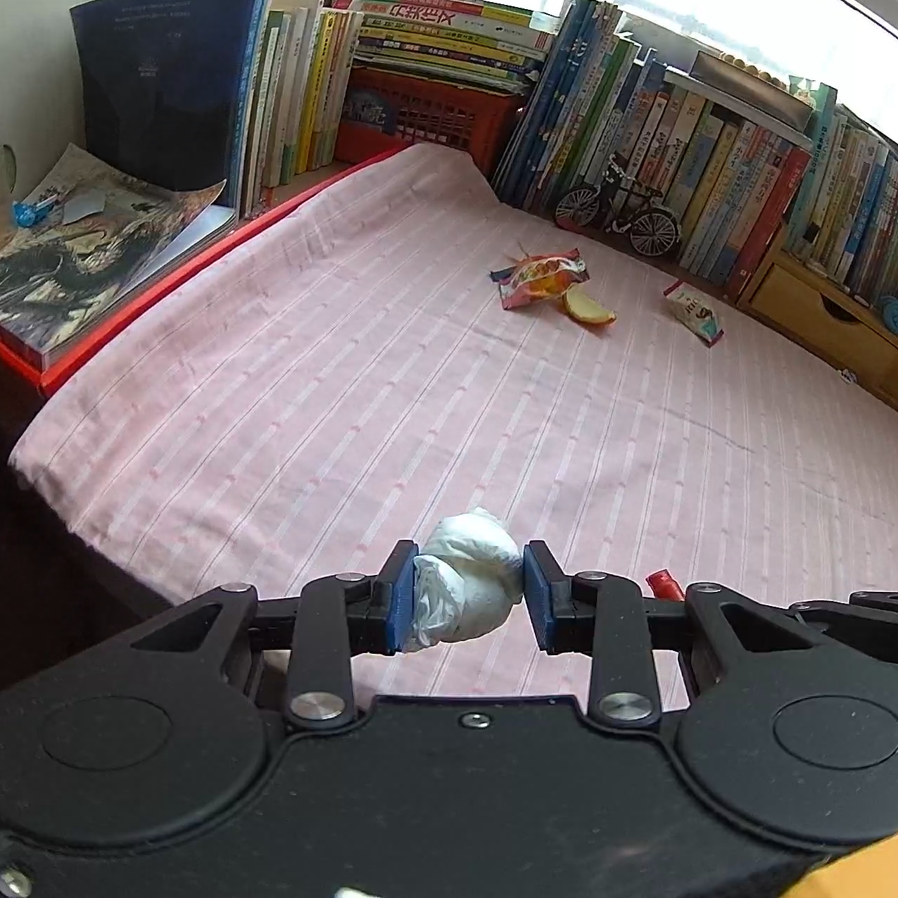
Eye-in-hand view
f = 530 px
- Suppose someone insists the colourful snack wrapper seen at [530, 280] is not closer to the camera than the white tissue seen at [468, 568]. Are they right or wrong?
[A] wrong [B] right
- [B] right
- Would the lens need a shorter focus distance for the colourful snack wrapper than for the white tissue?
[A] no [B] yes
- [A] no
